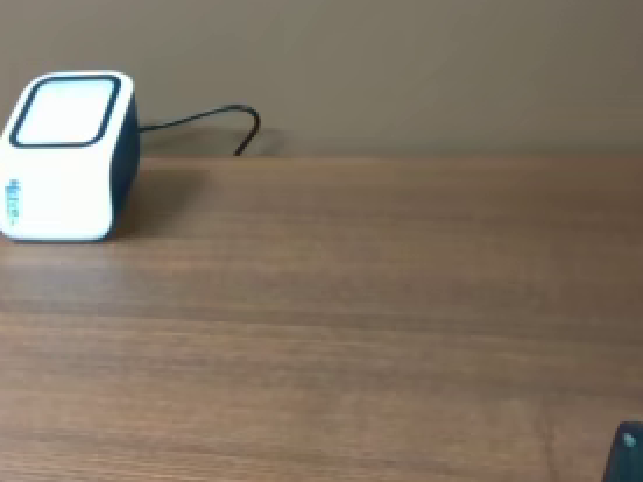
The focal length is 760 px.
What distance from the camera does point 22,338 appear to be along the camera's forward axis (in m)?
0.42

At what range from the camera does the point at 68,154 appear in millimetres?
498

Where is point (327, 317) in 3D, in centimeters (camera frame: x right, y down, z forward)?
(0.2, 4.3, 43.7)

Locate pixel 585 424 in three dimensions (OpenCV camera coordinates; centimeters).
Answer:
(11.8, 8.2, 36.4)

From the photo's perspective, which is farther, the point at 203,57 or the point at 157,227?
the point at 203,57

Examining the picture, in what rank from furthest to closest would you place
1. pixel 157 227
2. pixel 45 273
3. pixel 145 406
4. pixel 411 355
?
pixel 157 227 > pixel 45 273 > pixel 411 355 > pixel 145 406

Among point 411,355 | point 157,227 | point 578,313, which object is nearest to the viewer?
point 411,355

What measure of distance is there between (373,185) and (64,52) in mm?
286

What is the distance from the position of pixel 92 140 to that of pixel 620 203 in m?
0.37

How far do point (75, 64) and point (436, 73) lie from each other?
303 mm

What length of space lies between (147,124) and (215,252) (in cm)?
19.8

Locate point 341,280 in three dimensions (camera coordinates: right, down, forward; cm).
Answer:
(1.1, 2.4, 47.0)

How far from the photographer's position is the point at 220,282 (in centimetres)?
47.0

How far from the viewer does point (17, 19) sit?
604mm

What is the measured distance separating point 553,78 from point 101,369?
0.41 metres

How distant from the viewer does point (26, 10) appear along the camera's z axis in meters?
0.60

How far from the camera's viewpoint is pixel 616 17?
0.58 m

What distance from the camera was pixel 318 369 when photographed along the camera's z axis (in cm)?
39.9

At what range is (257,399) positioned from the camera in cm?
38.0

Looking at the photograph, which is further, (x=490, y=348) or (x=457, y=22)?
(x=457, y=22)

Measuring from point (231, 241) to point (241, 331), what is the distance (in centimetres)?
10.4

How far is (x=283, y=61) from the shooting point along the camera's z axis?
2.006 feet
